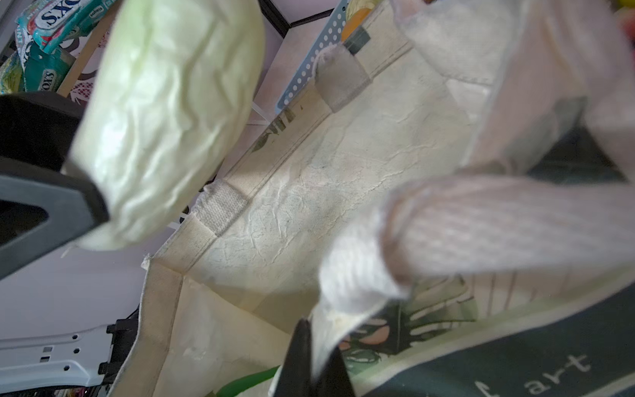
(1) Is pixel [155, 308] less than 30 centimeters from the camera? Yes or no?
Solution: yes
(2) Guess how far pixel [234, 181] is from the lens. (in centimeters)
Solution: Somewhere near 22.8 centimeters.
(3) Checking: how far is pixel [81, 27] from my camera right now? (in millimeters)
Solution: 342 millimeters.
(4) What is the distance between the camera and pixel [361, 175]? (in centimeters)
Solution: Around 23.3 centimeters.
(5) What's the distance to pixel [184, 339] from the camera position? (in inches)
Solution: Approximately 8.9 inches.
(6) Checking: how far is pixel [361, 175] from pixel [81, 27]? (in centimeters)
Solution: It's about 43.9 centimeters.
